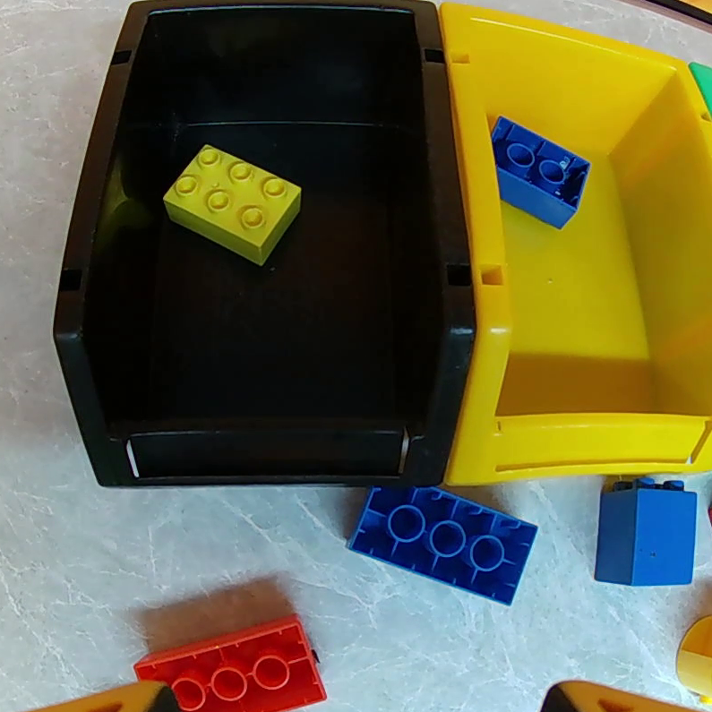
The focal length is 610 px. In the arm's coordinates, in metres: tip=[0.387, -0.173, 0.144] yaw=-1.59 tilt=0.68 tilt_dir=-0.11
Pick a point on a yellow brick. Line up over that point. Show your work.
Yellow brick: pixel (238, 205)
Where the gripper would land: (288, 596)
Gap right in the image: about -0.023 m
Gap up in the image: about 0.151 m
Image right, in the arm's axes = (cos(yaw), sin(yaw)) = (cos(-1.59), sin(-1.59)) = (-0.019, -1.000)
Image up, in the arm's axes = (-sin(yaw), cos(yaw)) = (1.000, -0.019)
Move = gap right * image right + gap up * image up = -0.023 * (-0.019, -1.000) + 0.151 * (1.000, -0.019) = (0.151, 0.020) m
New position = tip + move = (0.387, -0.173) + (0.151, 0.020) = (0.538, -0.153) m
Length of the move = sqrt(0.151^2 + 0.020^2) = 0.152 m
Already lined up (within 0.02 m)? 0.152 >= 0.02, so no
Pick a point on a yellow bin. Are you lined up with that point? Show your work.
Yellow bin: pixel (624, 329)
Where the gripper would land: (288, 596)
Gap right in the image: about 0.150 m
Gap up in the image: about 0.111 m
Image right, in the arm's axes = (cos(yaw), sin(yaw)) = (cos(-1.59), sin(-1.59)) = (-0.019, -1.000)
Image up, in the arm's axes = (-sin(yaw), cos(yaw)) = (1.000, -0.019)
Move = gap right * image right + gap up * image up = 0.150 * (-0.019, -1.000) + 0.111 * (1.000, -0.019) = (0.108, -0.152) m
New position = tip + move = (0.387, -0.173) + (0.108, -0.152) = (0.495, -0.325) m
Length of the move = sqrt(0.108^2 + (-0.152)^2) = 0.186 m
Lined up (within 0.02 m)? 0.186 >= 0.02, so no
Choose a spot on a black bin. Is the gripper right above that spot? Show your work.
Black bin: pixel (318, 364)
Where the gripper would land: (288, 596)
Gap right in the image: about 0.010 m
Gap up in the image: about 0.090 m
Image right, in the arm's axes = (cos(yaw), sin(yaw)) = (cos(-1.59), sin(-1.59)) = (-0.019, -1.000)
Image up, in the arm's axes = (-sin(yaw), cos(yaw)) = (1.000, -0.019)
Move = gap right * image right + gap up * image up = 0.010 * (-0.019, -1.000) + 0.090 * (1.000, -0.019) = (0.090, -0.012) m
New position = tip + move = (0.387, -0.173) + (0.090, -0.012) = (0.477, -0.185) m
Length of the move = sqrt(0.090^2 + (-0.012)^2) = 0.091 m
Lined up (within 0.02 m)? 0.091 >= 0.02, so no
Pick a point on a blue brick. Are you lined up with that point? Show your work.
Blue brick: pixel (450, 539)
Where the gripper would land: (288, 596)
Gap right in the image: about 0.058 m
Gap up in the image: about 0.022 m
Image right, in the arm's axes = (cos(yaw), sin(yaw)) = (cos(-1.59), sin(-1.59)) = (-0.019, -1.000)
Image up, in the arm's axes = (-sin(yaw), cos(yaw)) = (1.000, -0.019)
Move = gap right * image right + gap up * image up = 0.058 * (-0.019, -1.000) + 0.022 * (1.000, -0.019) = (0.021, -0.058) m
New position = tip + move = (0.387, -0.173) + (0.021, -0.058) = (0.408, -0.231) m
Length of the move = sqrt(0.021^2 + (-0.058)^2) = 0.062 m
Lined up (within 0.02 m)? 0.062 >= 0.02, so no
